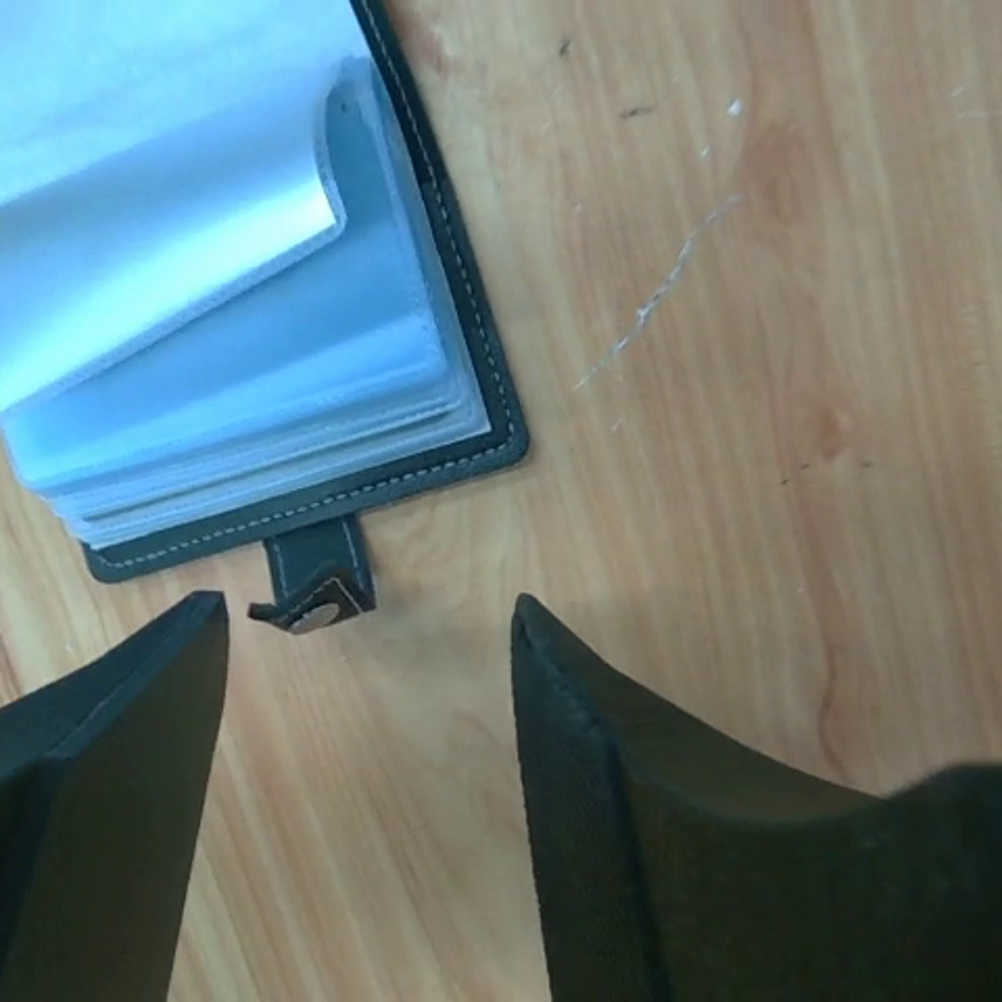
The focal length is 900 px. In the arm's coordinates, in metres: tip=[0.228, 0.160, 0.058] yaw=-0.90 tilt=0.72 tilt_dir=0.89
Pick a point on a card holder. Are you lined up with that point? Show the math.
Card holder: at (297, 520)
Spot straight below the gripper: (409, 552)
Offset right in the picture ≈ -0.024 m
Offset up in the picture ≈ 0.007 m
Picture right, in the arm's axes = (cos(yaw), sin(yaw)) = (cos(-0.90), sin(-0.90)) = (0.622, -0.783)
Picture up, in the arm's axes = (-sin(yaw), cos(yaw)) = (0.783, 0.622)
Move = offset right × picture right + offset up × picture up = -0.024 × (0.622, -0.783) + 0.007 × (0.783, 0.622) = (-0.009, 0.023) m
New position = tip + move = (0.228, 0.160) + (-0.009, 0.023) = (0.219, 0.183) m
Length of the move = √((-0.009)² + 0.023²) = 0.025 m
Lined up (within 0.02 m)? 0.025 ≥ 0.02, so no
